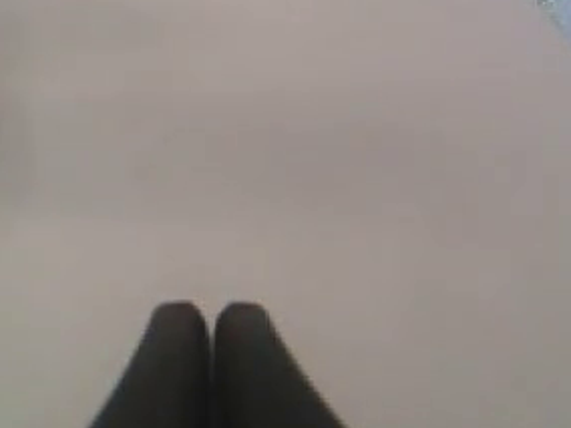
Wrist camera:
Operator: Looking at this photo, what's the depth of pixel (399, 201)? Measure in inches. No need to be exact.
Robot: 18
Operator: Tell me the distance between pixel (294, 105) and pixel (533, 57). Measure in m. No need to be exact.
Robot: 0.16
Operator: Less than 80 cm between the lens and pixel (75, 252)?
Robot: Yes.
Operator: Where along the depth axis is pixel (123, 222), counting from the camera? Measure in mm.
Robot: 405
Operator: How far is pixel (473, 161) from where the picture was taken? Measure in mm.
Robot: 479
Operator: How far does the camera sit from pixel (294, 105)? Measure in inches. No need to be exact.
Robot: 19
